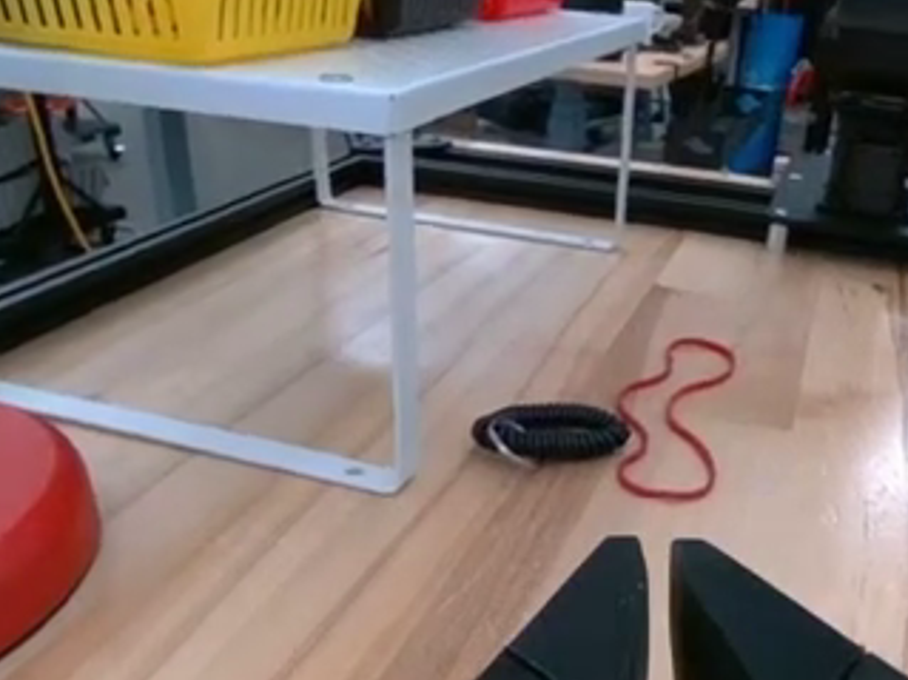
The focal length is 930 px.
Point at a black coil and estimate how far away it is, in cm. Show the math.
Location: (542, 431)
Edges: (473, 433), (627, 433)
Size in the image = 627 - 473 = 154 px
Real size ≈ 5.9 cm
Distance = focal length * real size / size in the image = 930 * 5.9 / 154 = 35.6 cm
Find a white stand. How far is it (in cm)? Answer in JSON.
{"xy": [377, 89], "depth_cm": 26.5}
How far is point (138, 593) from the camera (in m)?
0.27
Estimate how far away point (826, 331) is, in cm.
48.6
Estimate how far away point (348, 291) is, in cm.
49.7
